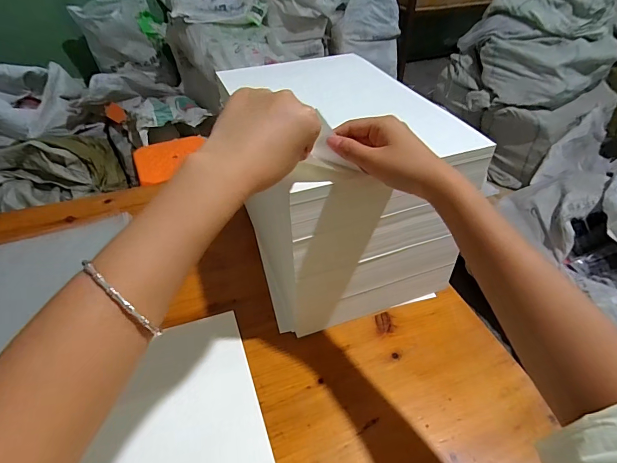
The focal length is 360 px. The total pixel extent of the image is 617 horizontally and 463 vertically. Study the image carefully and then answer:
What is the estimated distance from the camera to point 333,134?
1.202 feet

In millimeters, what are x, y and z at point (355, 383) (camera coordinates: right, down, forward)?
(64, 206, 493)

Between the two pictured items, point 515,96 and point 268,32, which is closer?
point 515,96

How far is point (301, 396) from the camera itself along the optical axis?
1.572 ft

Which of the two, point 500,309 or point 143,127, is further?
point 143,127

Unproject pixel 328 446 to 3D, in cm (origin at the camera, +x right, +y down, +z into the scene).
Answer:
(2.4, 25.9, 43.6)

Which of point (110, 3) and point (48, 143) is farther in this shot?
point (110, 3)

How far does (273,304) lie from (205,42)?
155.7cm

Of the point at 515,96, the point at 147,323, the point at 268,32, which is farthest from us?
the point at 268,32

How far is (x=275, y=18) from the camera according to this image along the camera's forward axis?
203.5 cm

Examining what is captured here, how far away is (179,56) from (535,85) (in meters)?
1.845

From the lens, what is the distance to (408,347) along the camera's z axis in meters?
0.536

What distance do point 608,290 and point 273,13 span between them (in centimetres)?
199.8

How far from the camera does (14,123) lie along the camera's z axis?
174.1 centimetres

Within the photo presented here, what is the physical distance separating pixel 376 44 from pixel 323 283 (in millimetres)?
2402

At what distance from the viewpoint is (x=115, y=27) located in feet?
6.424

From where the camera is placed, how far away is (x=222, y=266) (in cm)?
65.4

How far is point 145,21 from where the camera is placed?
2.114 meters

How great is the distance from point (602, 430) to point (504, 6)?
6.502 ft

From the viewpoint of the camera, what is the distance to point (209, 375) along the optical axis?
49.4 centimetres

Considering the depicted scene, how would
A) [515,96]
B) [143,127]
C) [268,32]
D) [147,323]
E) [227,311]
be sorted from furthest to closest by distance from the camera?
[268,32] > [515,96] > [143,127] > [227,311] > [147,323]

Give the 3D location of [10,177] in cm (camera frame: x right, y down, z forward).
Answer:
(-126.1, -22.7, 153.9)

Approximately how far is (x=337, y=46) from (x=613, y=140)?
1.758 metres
